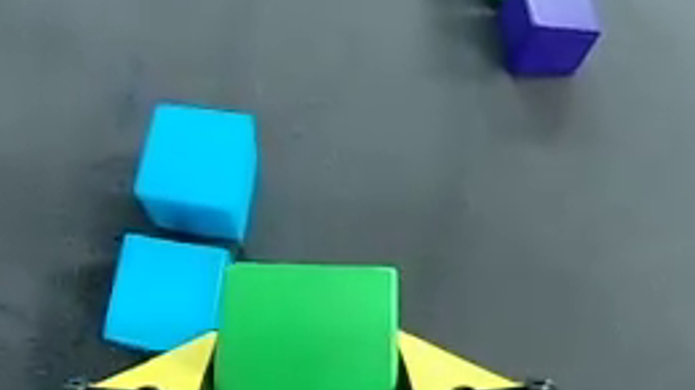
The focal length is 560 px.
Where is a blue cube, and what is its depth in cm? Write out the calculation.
Location: (199, 156)
Opposite edges: (139, 161), (255, 180)
Span in pixels = √((255 - 139)² + (180 - 161)²) = 118 px
True span ≈ 3.5 cm
Depth = focal length · true span / span in pixels = 560 · 3.5 / 118 = 16.6 cm
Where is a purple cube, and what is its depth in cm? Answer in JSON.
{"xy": [549, 22], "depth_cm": 18.8}
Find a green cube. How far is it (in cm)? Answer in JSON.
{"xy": [306, 367], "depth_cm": 8.9}
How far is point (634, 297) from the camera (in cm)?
17.0
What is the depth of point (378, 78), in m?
0.211
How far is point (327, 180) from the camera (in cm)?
19.1
